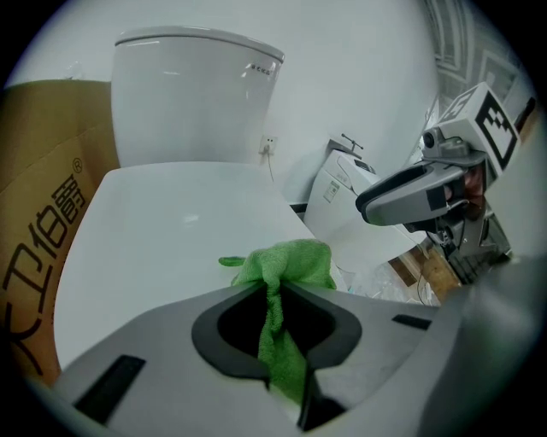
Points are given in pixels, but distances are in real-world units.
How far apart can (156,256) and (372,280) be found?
1150mm

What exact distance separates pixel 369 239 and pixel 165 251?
713 mm

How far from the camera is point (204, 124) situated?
22.4cm

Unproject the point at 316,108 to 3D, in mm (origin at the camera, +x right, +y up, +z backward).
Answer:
(211, 536, -500)

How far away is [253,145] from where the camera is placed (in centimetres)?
31.4

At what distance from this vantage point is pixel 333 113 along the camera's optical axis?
0.546 m

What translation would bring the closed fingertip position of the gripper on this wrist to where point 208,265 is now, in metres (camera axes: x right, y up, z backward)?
(-0.080, 0.000, -0.020)

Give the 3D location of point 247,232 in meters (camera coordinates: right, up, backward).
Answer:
(-0.036, -0.020, -0.177)

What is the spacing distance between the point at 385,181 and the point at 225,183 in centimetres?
25.4

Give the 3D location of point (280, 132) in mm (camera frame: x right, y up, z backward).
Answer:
(34, 393, -527)

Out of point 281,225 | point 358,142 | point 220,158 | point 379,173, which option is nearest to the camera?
point 281,225

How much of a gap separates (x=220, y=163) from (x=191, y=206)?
0.461 feet

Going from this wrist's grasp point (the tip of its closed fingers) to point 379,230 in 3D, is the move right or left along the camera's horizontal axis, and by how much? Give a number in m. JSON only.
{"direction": "right", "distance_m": 0.463}

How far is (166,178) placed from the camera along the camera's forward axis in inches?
7.29

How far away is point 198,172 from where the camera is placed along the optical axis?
22.2 cm

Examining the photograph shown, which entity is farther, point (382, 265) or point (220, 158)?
point (382, 265)

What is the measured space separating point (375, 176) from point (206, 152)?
82.9 centimetres

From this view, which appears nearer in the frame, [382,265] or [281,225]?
[281,225]

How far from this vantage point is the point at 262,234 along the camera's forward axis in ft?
0.603

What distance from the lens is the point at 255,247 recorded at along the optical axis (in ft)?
0.542

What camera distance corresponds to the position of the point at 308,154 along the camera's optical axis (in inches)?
26.76

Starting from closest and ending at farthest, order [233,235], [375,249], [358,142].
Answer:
1. [233,235]
2. [375,249]
3. [358,142]

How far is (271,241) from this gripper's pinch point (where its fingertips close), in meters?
0.075

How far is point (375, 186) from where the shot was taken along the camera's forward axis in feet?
0.436

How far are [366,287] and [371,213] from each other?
0.947m

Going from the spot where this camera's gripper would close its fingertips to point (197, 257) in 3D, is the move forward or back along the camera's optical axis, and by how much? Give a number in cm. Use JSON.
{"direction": "forward", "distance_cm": 2.1}
